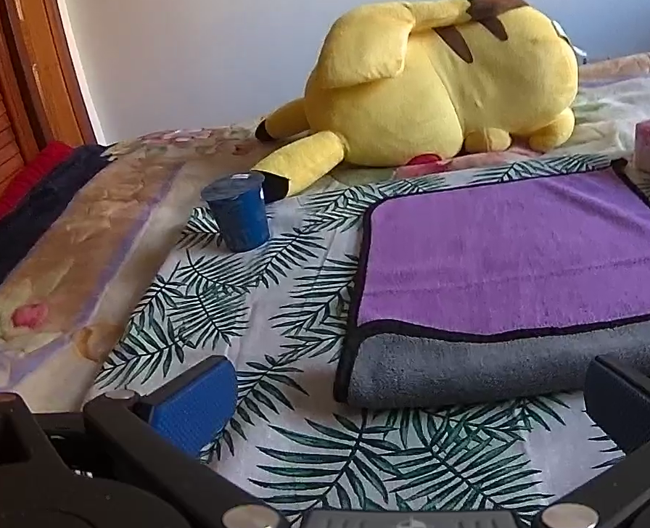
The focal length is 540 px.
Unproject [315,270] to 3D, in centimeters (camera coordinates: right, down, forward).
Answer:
(-0.9, 0.6, 49.9)

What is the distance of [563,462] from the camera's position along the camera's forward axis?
0.856ft

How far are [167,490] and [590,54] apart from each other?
1854mm

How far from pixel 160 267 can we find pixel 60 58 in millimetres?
1507

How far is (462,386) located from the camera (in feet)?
1.024

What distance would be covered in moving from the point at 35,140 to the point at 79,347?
1.784 feet

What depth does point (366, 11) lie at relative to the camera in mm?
667

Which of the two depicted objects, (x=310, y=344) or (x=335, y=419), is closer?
(x=335, y=419)

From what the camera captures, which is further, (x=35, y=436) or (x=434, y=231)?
(x=434, y=231)

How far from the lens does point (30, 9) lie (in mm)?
1466

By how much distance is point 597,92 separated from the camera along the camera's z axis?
0.823m

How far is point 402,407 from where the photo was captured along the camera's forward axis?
1.055ft

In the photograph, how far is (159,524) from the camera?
6.1cm

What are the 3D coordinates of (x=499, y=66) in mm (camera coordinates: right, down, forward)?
(224, -261, 652)

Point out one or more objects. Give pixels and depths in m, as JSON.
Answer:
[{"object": "yellow plush toy", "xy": [446, 89], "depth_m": 0.674}, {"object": "purple towel", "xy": [519, 258], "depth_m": 0.430}, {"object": "blue cup", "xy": [238, 205], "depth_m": 0.534}]

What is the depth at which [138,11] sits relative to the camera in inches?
64.46

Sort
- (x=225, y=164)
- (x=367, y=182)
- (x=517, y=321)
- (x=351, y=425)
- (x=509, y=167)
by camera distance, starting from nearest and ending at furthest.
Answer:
1. (x=351, y=425)
2. (x=517, y=321)
3. (x=509, y=167)
4. (x=367, y=182)
5. (x=225, y=164)

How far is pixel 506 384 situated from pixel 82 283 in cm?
48.0
